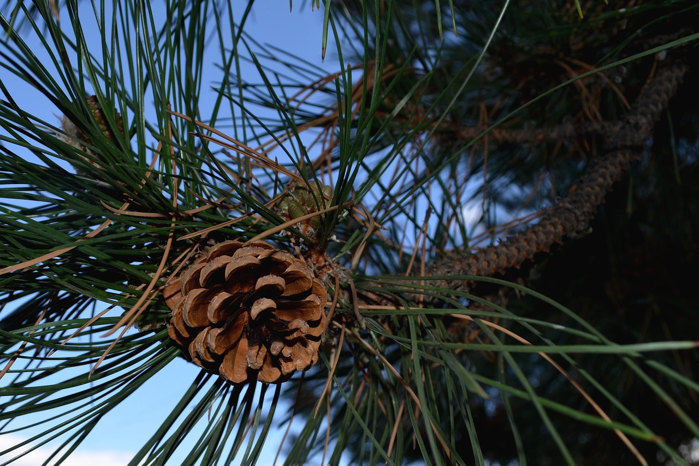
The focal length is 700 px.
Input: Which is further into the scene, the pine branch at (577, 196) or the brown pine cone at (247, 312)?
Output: pine branch
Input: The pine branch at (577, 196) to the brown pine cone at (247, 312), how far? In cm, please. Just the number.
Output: 20.9
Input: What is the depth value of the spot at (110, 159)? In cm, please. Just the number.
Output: 28.2
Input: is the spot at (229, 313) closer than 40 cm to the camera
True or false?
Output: true
